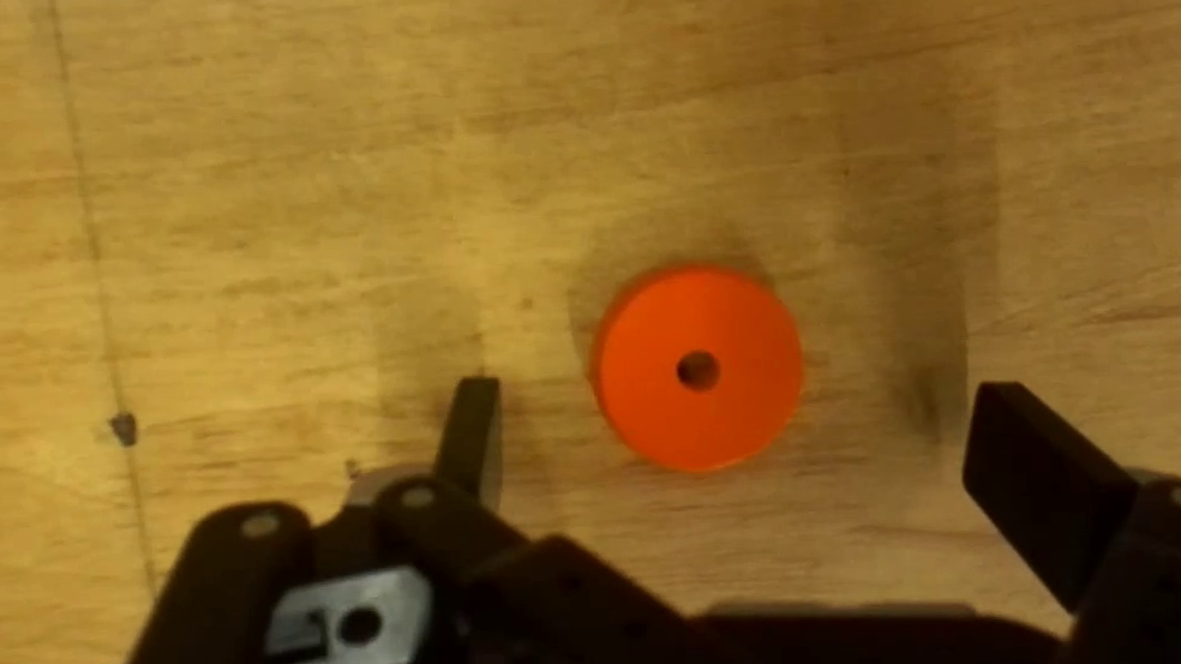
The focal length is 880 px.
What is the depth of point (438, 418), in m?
0.164
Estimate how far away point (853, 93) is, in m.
0.158
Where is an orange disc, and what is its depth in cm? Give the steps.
Pixel: (695, 358)
Edge pixels: (593, 369), (802, 369)
Apparent size = 802 - 593 = 209 px
Real size ≈ 3.6 cm
Depth = focal length * real size / apparent size = 880 * 3.6 / 209 = 15.2 cm
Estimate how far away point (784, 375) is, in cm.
15.3
